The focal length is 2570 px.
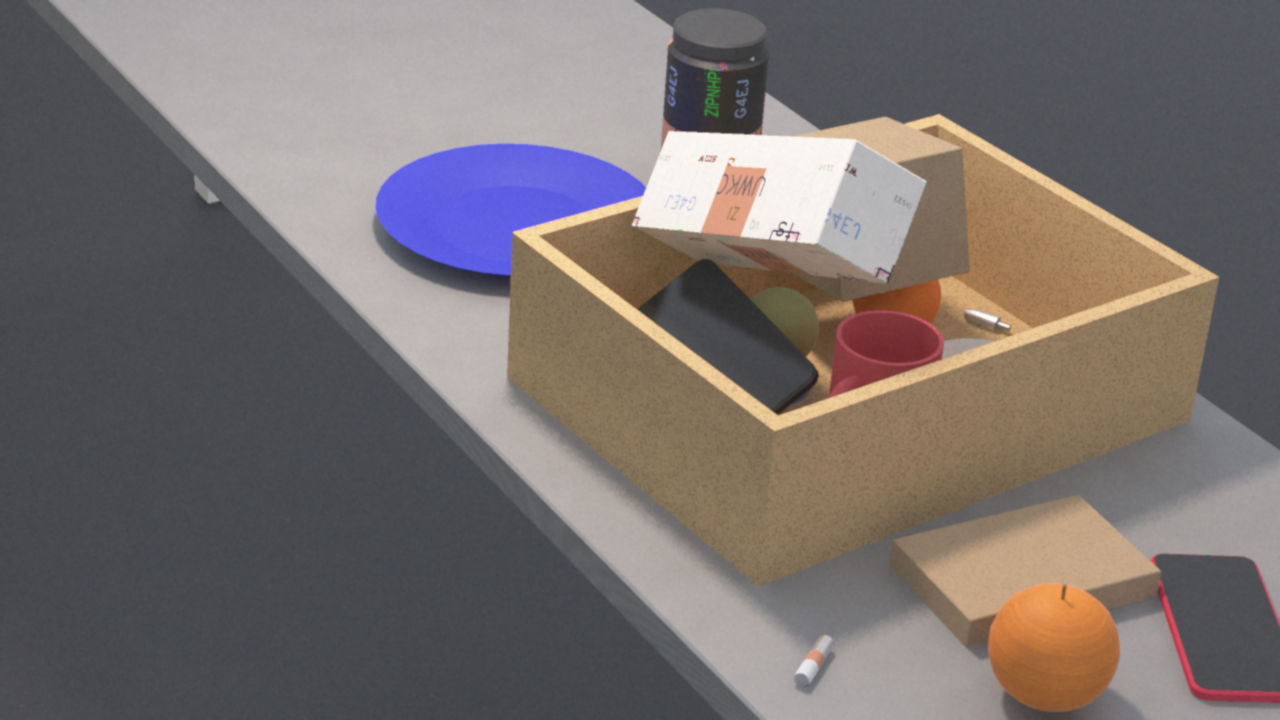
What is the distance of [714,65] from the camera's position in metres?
2.046

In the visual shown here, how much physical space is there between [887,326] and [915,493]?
0.124 meters

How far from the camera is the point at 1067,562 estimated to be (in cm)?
167.2

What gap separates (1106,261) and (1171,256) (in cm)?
6.2

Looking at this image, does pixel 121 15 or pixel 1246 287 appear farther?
pixel 1246 287

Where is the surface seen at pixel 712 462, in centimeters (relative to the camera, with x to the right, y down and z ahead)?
(4.7, 6.7, 167.2)

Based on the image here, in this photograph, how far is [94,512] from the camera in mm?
2817

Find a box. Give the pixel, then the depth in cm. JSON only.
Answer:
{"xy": [781, 204], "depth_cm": 170.0}

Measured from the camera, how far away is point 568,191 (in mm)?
2116

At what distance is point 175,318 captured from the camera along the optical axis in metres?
3.185

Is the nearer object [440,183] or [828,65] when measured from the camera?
[440,183]

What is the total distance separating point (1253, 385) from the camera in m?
3.201

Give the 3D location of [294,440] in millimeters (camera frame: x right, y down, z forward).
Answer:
(-399, 93, 2964)

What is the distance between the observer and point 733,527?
1.672 meters

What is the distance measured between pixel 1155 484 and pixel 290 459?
4.474 feet

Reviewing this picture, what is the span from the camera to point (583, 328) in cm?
176.3

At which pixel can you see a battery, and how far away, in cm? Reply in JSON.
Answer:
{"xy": [813, 661], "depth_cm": 158.4}

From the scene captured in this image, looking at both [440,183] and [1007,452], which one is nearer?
[1007,452]

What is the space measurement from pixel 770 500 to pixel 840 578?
0.281 ft
